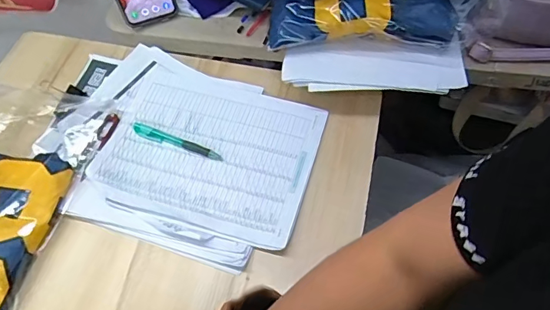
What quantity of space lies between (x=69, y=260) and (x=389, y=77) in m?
0.463

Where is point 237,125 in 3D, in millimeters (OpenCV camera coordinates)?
(-53, -42, 641)

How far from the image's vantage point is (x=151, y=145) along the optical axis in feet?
2.071

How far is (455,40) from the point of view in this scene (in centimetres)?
58.1

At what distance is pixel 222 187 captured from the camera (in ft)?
1.947

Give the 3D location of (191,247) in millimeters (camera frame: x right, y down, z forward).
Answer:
(-101, 112, 558)

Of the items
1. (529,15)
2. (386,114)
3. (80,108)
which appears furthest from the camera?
(386,114)

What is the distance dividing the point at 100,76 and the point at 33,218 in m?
0.237

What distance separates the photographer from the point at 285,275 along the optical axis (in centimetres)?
54.6

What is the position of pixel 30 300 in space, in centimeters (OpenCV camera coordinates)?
(-27.4, 16.2, 53.6)

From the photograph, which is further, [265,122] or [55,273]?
[265,122]

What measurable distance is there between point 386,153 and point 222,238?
62.0 centimetres

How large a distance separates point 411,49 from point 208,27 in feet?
1.014

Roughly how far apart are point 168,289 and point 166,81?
308 millimetres

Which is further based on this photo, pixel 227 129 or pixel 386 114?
pixel 386 114

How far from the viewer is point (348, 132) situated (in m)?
0.646

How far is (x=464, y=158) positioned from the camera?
3.144 ft

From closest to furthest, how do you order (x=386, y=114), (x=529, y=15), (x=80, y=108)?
(x=529, y=15)
(x=80, y=108)
(x=386, y=114)

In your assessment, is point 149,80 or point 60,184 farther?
point 149,80

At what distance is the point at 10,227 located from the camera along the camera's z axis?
1.828 ft

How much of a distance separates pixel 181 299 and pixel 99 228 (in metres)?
0.139

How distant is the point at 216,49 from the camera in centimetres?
69.2

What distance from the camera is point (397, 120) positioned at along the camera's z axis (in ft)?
3.236
